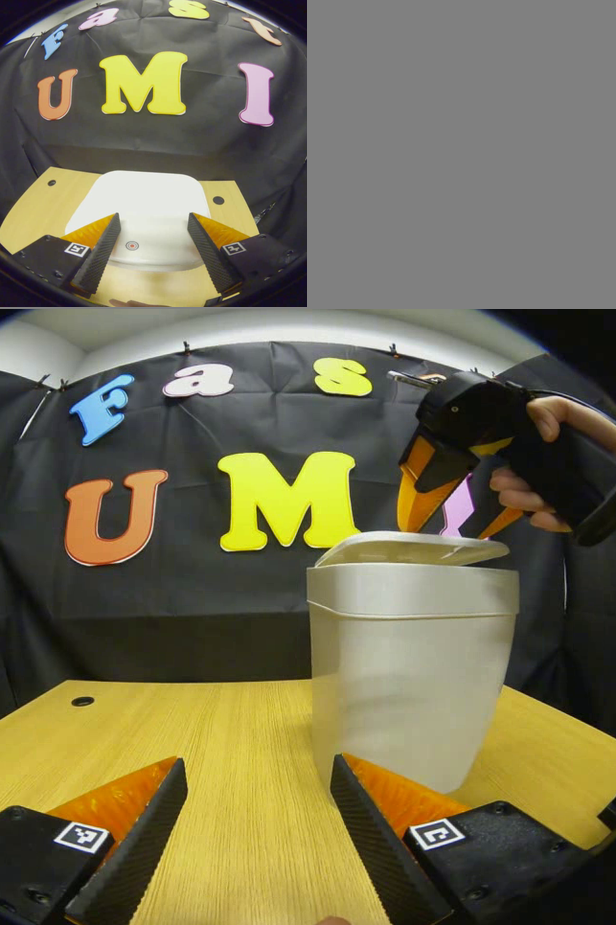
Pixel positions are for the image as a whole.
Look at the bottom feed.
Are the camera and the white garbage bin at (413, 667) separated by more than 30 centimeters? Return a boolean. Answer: False
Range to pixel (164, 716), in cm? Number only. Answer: 46.9
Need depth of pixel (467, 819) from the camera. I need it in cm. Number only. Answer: 6.8
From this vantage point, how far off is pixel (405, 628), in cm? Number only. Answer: 21.9
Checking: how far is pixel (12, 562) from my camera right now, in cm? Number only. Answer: 50.0
